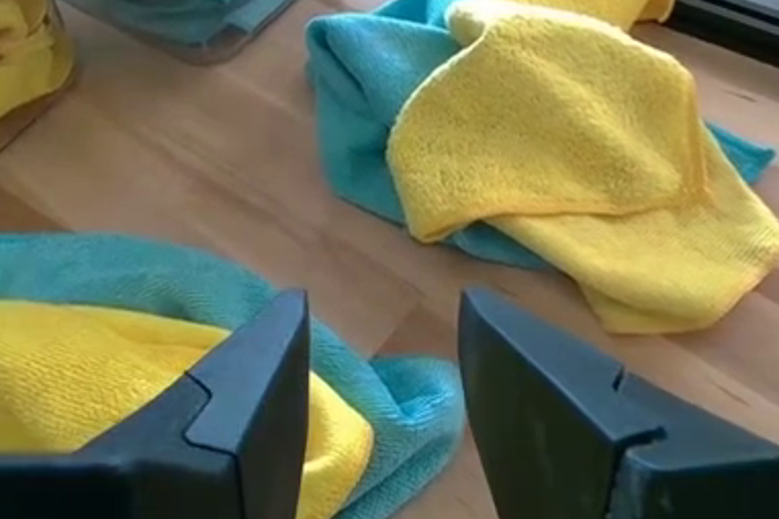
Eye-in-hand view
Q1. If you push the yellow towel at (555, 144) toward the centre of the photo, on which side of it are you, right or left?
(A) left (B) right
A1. (B)

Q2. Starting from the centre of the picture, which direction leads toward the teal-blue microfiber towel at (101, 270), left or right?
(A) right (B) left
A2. (B)

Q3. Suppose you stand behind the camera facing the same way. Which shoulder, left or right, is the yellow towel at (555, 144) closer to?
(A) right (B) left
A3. (A)

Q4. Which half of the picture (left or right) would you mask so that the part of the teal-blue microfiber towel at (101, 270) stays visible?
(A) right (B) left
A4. (A)

